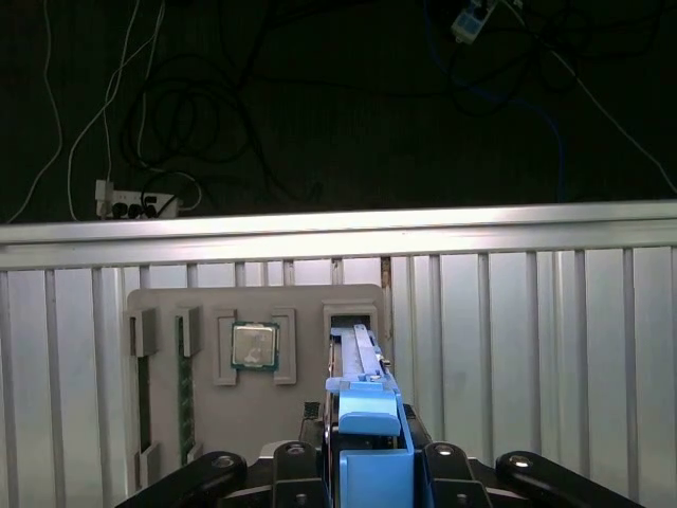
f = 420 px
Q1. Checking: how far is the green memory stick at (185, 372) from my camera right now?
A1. about 0.324 metres

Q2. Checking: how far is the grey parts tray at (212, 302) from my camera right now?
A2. about 0.335 metres

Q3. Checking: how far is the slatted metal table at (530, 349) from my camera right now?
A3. about 0.345 metres

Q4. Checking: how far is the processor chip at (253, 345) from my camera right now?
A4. about 0.324 metres

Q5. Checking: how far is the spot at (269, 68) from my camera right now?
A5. about 1.181 metres

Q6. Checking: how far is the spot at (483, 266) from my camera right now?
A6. about 0.344 metres

